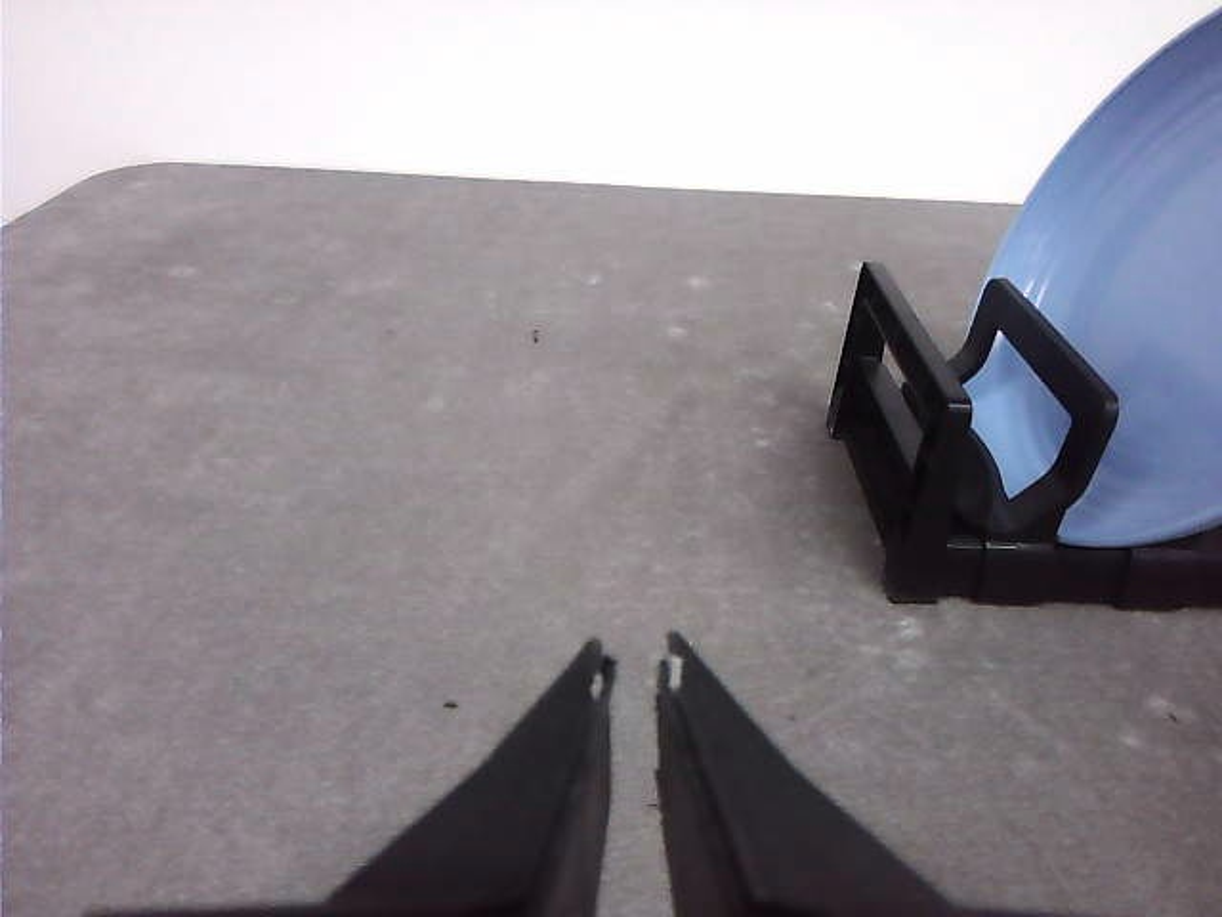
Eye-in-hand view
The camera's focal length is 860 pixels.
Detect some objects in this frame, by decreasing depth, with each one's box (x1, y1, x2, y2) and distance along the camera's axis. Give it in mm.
1. blue plate: [968, 11, 1222, 546], 360 mm
2. black dish rack: [827, 262, 1222, 609], 288 mm

